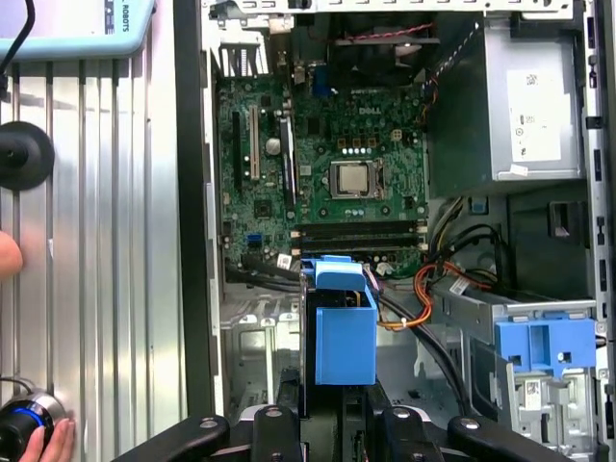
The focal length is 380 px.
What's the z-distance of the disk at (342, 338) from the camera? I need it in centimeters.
Close to 12.5 centimeters.
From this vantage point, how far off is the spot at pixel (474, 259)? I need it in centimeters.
Close to 47.2 centimeters.
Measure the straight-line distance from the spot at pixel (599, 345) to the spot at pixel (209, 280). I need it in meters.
Around 0.324 meters, point to point.
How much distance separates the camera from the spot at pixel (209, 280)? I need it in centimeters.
The camera is 29.8 centimeters from the spot at pixel (209, 280).
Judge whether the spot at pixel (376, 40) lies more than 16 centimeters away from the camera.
yes
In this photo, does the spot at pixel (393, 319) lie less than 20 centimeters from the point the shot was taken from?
no
